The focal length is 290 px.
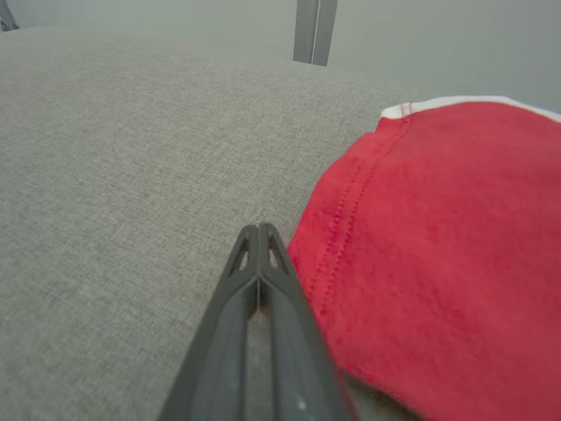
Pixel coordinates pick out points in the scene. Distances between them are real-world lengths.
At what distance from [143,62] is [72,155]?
0.150 meters

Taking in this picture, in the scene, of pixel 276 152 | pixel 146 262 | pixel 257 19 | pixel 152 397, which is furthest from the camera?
pixel 257 19

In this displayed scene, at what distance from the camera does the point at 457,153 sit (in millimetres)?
119

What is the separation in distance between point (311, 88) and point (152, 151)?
0.145 m

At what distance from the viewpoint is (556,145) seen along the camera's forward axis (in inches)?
4.78

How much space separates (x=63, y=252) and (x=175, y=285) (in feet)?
0.188

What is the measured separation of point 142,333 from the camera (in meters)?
0.103

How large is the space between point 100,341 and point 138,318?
0.015 meters

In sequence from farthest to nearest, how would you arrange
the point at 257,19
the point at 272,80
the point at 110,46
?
1. the point at 257,19
2. the point at 110,46
3. the point at 272,80

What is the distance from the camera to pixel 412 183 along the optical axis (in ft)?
0.374

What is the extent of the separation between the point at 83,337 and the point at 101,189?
8.0cm

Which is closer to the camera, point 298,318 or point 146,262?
point 298,318

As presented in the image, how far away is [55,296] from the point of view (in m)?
0.108

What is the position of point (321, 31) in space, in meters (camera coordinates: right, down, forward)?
(0.077, -0.339, 0.550)

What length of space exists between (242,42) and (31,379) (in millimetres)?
677

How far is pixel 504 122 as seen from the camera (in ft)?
0.434

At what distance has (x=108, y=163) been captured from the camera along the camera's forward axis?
6.33 inches

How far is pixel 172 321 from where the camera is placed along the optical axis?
0.107 m

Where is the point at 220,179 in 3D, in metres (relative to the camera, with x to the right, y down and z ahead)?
(-0.034, -0.017, 0.158)

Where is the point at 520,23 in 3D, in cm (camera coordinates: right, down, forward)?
(35.5, -27.6, 44.4)

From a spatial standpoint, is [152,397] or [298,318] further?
[152,397]

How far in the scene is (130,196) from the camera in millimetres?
145
